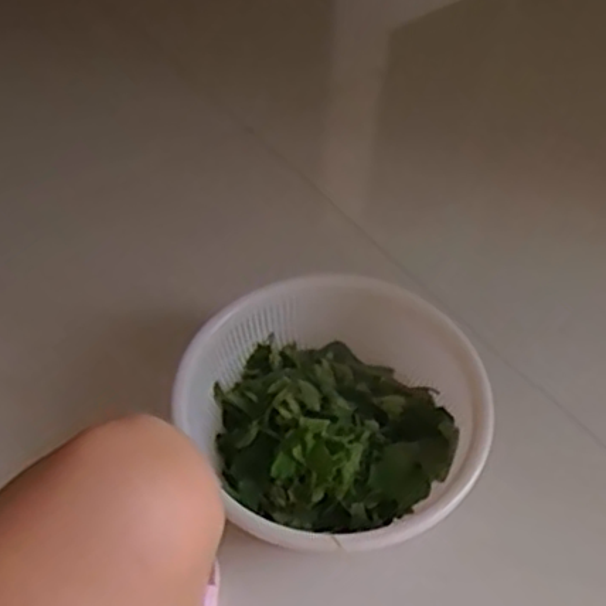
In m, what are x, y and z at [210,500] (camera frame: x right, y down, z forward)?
(-0.043, 0.092, 0.373)

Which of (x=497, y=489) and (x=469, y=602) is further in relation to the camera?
(x=497, y=489)

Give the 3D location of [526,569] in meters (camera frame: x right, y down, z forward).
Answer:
(0.215, 0.257, 0.757)

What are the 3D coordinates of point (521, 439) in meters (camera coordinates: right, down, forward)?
(0.239, 0.149, 0.859)

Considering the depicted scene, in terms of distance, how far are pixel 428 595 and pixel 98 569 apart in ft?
1.598

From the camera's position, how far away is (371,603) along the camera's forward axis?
737mm

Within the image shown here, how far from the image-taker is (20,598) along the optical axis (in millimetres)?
318

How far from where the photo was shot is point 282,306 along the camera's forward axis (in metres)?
0.873

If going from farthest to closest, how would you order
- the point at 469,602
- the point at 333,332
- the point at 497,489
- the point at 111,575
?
the point at 333,332 > the point at 497,489 > the point at 469,602 > the point at 111,575

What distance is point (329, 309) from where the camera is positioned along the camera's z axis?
89.3 centimetres

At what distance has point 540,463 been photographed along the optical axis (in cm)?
83.8

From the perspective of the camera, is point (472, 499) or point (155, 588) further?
point (472, 499)

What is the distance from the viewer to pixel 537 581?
74.9 centimetres

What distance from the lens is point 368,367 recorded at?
877 millimetres

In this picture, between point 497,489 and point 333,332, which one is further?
point 333,332

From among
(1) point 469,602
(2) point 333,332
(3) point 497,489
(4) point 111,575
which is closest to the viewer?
(4) point 111,575

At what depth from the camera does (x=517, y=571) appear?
29.72 inches

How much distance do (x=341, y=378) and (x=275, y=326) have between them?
0.097m

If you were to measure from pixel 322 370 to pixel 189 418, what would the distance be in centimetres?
15.6

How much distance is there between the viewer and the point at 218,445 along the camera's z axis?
81.9 centimetres

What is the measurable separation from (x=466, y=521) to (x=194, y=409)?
0.291 metres

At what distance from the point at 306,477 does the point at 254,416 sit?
0.090 metres

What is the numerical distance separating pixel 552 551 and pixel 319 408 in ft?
0.884
